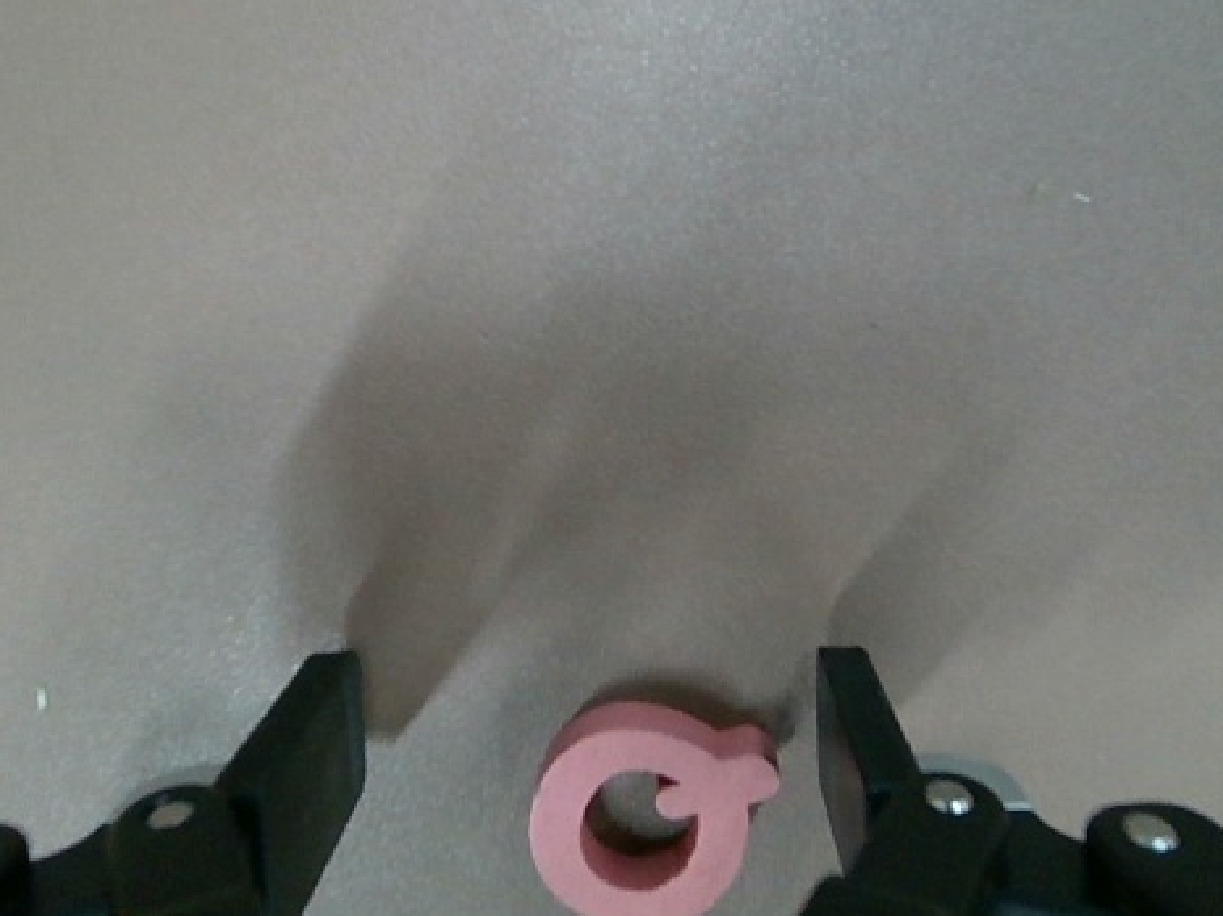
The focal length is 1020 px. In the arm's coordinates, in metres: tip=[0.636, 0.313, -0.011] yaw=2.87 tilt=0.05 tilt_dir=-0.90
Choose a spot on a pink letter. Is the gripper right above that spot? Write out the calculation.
Pink letter: at (641, 838)
Spot straight below the gripper: (587, 686)
Error right in the picture ≈ 0.008 m
Error up in the picture ≈ -0.022 m
Picture right, in the arm's axes = (cos(yaw), sin(yaw)) = (cos(2.87), sin(2.87)) = (-0.963, 0.268)
Picture up, in the arm's axes = (-sin(yaw), cos(yaw)) = (-0.268, -0.963)
Move = error right × picture right + error up × picture up = 0.008 × (-0.963, 0.268) + (-0.022) × (-0.268, -0.963) = (-0.002, 0.023) m
Target = tip + move = (0.636, 0.313) + (-0.002, 0.023) = (0.634, 0.336) m
Length of the move = √((-0.002)² + 0.023²) = 0.023 m
Lined up (within 0.02 m)? 0.023 ≥ 0.02, so no
